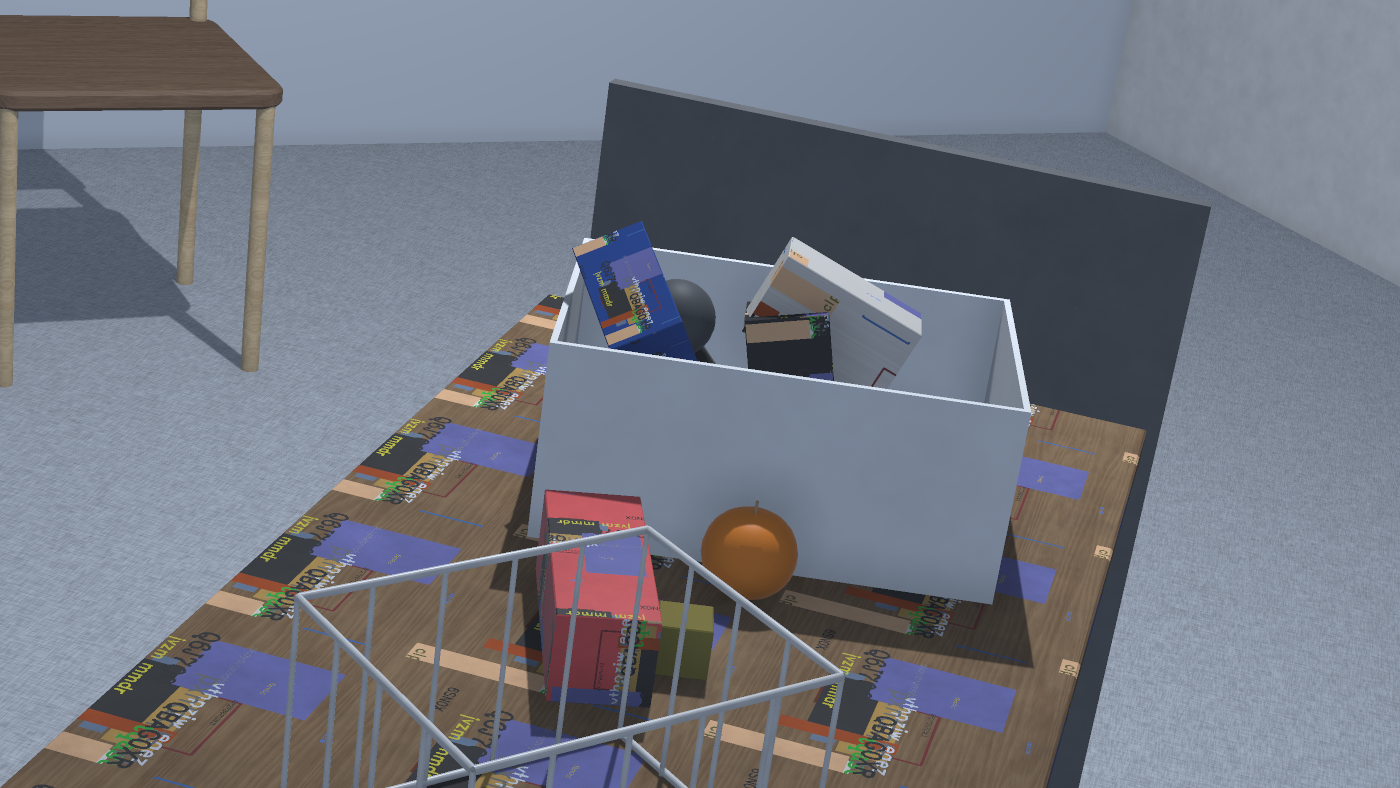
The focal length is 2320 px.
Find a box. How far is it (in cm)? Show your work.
Pixel: (852, 308)
Edges: (767, 278), (903, 363)
Span in the image = √((903 − 767)² + (363 − 278)²) = 160 px
Physical span ≈ 13.3 cm
Distance from the camera = focal length × physical span ÷ span in the image = 2320 × 13.3 ÷ 160 = 192.8 cm
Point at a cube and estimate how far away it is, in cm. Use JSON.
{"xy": [693, 640], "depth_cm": 168.6}
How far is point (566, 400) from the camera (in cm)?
183.0
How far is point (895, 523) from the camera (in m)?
1.854
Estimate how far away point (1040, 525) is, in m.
2.030
